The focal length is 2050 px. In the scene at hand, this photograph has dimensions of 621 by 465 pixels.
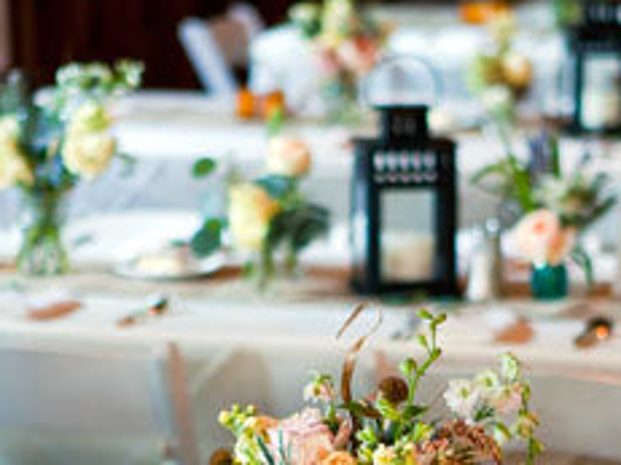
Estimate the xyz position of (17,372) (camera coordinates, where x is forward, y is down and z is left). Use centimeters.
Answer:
(339, 23, 48)

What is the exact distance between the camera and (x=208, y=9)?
10307 millimetres

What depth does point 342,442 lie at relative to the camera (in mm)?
2029

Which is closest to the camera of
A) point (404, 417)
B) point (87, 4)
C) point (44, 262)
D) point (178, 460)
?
point (404, 417)

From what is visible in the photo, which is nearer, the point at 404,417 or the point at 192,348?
the point at 404,417

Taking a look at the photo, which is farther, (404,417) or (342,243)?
(342,243)

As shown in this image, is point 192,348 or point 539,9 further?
point 539,9

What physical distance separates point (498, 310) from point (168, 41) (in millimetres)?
6006

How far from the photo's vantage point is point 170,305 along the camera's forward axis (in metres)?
4.08

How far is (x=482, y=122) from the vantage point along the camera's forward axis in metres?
6.10

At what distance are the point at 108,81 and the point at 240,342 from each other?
59cm

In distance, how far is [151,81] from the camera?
966 cm

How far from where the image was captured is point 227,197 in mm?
4130

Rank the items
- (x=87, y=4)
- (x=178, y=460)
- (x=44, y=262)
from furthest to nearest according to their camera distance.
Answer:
(x=87, y=4) → (x=44, y=262) → (x=178, y=460)

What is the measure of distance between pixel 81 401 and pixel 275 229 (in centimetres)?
75

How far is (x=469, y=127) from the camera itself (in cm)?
611

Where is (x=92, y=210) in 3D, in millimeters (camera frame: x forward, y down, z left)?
(6244, -64, 659)

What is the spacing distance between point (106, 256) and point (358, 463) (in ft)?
8.52

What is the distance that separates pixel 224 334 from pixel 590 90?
7.79 ft

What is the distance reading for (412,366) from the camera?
2043 mm

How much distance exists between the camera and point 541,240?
3.91 m

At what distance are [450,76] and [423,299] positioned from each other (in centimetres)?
437

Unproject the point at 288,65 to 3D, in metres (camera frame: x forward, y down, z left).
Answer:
(7.69, -0.62, 0.08)
